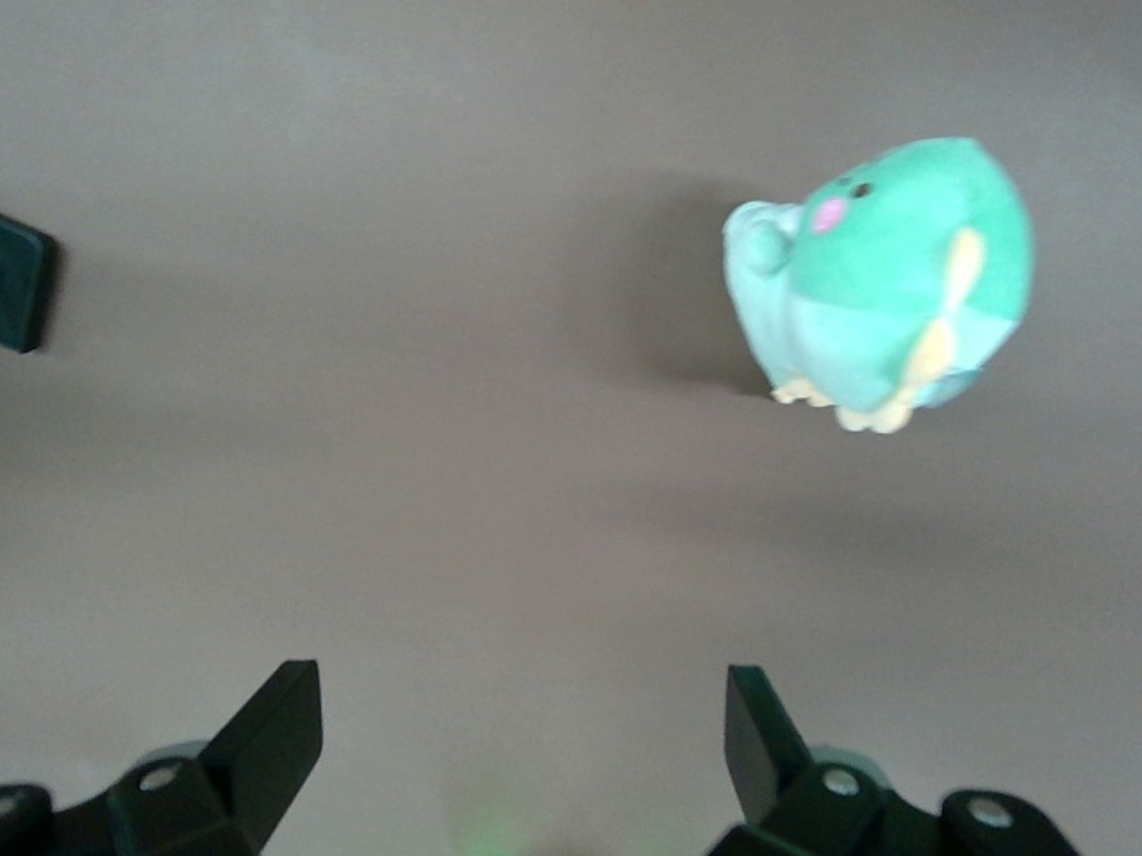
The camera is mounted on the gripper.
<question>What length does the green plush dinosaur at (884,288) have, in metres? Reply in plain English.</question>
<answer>Measured along its longest side, the green plush dinosaur at (884,288) is about 0.168 meters.</answer>
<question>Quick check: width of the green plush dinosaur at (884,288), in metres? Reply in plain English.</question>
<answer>The green plush dinosaur at (884,288) is roughly 0.115 meters across.</answer>
